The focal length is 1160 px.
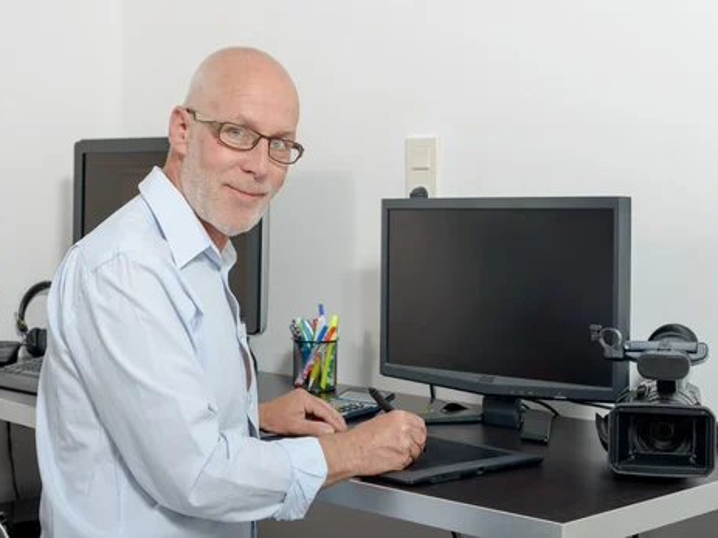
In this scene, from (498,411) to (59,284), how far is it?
922mm

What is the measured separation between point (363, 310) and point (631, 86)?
2.72 ft

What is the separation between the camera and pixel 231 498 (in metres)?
1.50

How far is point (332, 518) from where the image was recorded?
111 inches

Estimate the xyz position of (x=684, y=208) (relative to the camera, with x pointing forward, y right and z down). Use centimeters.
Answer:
(216, 60, -11)

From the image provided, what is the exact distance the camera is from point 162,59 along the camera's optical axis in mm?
3167

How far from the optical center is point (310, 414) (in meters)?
2.01

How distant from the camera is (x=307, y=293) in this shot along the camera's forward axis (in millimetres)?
2836

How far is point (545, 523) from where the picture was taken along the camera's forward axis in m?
1.51

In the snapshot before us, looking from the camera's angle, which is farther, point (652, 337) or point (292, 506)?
point (652, 337)

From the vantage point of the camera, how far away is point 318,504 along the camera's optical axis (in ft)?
9.36

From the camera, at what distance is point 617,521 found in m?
1.58

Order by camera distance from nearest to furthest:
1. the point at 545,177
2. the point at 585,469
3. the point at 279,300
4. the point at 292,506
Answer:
the point at 292,506, the point at 585,469, the point at 545,177, the point at 279,300

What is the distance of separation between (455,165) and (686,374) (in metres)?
0.91

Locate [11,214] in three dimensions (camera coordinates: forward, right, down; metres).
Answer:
(3.04, -0.92, -0.14)

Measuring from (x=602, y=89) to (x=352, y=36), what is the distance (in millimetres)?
689

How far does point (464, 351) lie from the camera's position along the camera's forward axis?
2189mm

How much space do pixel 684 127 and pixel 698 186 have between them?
0.11m

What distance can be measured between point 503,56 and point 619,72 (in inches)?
11.1

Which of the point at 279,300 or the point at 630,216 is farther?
the point at 279,300

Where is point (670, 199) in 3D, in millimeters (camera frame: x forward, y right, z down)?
(2178, 583, -131)

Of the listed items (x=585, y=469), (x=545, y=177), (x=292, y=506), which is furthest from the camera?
(x=545, y=177)
